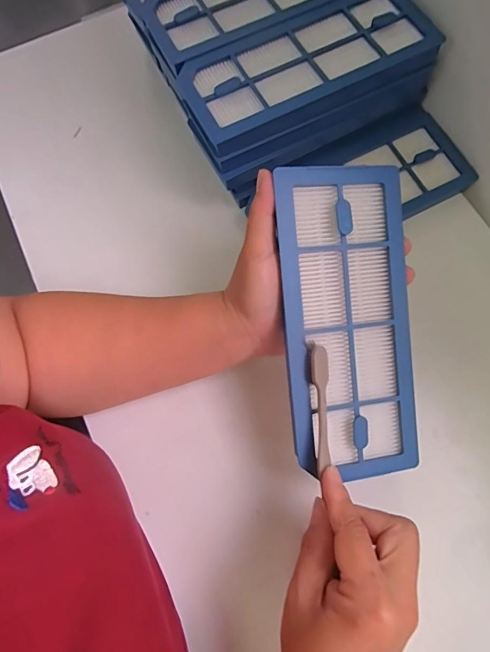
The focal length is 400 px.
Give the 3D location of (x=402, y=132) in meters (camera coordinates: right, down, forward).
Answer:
(0.153, -0.188, 0.387)

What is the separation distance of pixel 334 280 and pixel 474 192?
222 millimetres

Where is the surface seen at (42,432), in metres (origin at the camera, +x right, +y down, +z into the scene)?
(-0.103, 0.054, 0.210)

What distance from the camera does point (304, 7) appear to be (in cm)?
33.5

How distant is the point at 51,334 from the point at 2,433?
102 millimetres

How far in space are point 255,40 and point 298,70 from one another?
0.144 feet

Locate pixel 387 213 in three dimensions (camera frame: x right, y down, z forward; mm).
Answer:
(96, -75, 267)

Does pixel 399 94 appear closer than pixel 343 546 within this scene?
No

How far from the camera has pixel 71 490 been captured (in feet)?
0.671

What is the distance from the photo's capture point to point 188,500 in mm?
314

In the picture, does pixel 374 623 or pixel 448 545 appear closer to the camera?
pixel 374 623

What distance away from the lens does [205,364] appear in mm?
288

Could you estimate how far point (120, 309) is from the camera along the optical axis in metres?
0.290

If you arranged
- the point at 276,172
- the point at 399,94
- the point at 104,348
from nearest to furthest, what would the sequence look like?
the point at 276,172 → the point at 104,348 → the point at 399,94

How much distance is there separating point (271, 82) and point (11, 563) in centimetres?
35.5

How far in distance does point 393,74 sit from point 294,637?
39.7 cm

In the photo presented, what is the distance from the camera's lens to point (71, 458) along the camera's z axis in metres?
0.216

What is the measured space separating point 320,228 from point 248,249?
0.050 meters

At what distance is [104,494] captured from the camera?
8.76 inches

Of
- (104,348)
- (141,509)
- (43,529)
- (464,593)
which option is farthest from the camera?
(464,593)

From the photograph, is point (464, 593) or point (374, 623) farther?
point (464, 593)

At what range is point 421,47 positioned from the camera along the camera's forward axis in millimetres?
319

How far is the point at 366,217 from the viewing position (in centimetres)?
26.5
